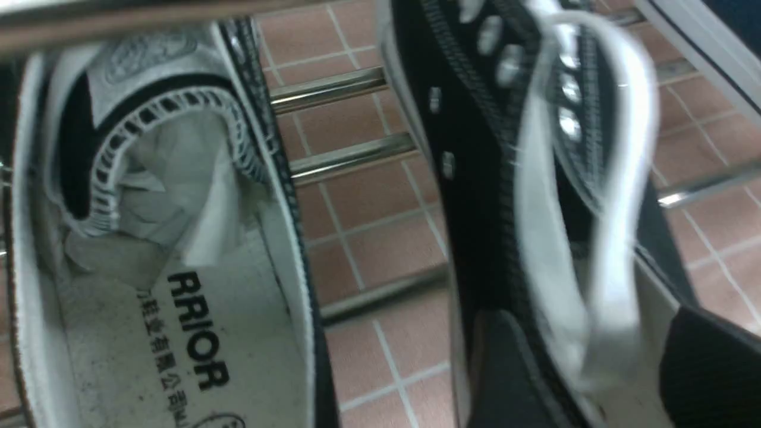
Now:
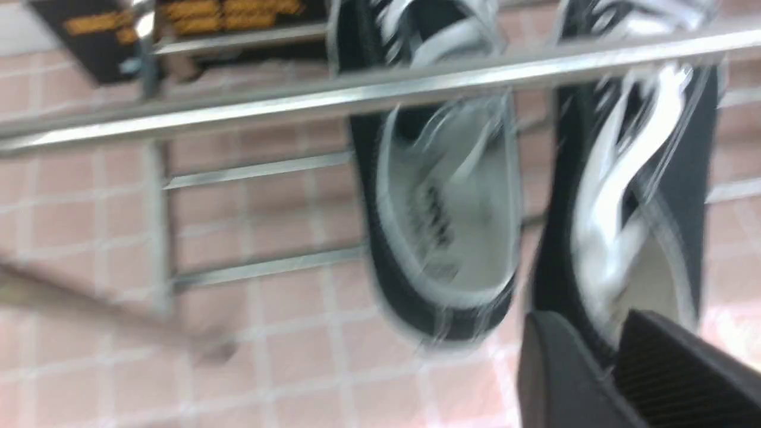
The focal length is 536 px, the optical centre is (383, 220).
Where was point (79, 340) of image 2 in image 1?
out of view
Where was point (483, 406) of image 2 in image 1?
out of view
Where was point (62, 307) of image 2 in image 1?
out of view
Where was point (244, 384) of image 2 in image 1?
out of view
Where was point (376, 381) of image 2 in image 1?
out of view
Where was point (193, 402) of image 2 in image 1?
out of view
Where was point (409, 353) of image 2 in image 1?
out of view
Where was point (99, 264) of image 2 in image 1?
out of view
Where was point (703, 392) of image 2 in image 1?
on the gripper
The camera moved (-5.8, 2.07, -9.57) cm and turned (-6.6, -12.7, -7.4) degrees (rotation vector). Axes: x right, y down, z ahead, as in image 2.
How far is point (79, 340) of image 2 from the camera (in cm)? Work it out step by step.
Same point in image 1: out of view, so can't triangulate
Estimated depth ≈ 34.0 cm
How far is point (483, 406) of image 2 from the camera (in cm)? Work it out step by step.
Same point in image 1: out of view, so can't triangulate
Estimated depth ≈ 31.7 cm
